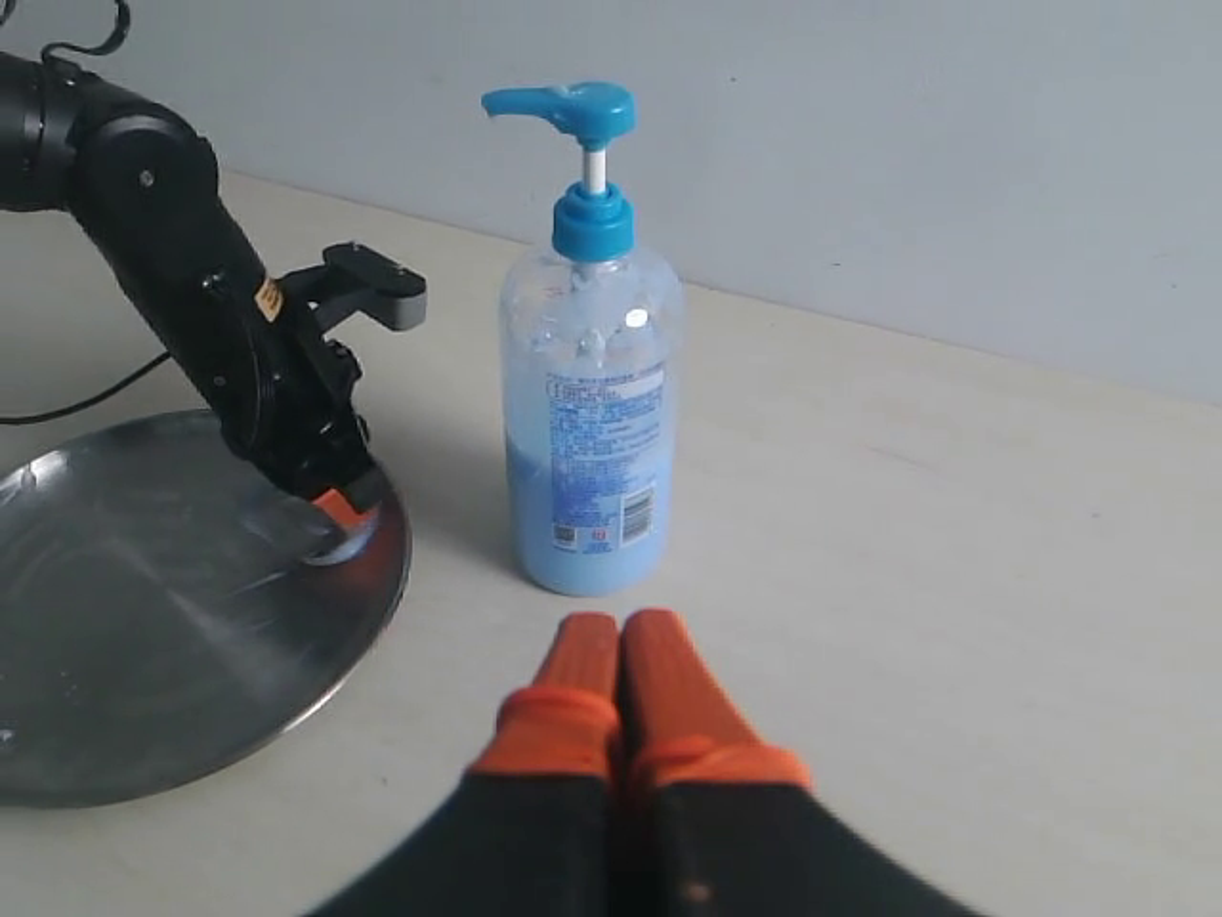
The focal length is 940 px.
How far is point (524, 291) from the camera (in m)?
0.416
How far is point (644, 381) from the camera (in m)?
0.417
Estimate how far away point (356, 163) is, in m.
0.810
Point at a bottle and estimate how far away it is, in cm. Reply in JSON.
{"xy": [592, 304], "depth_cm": 40.4}
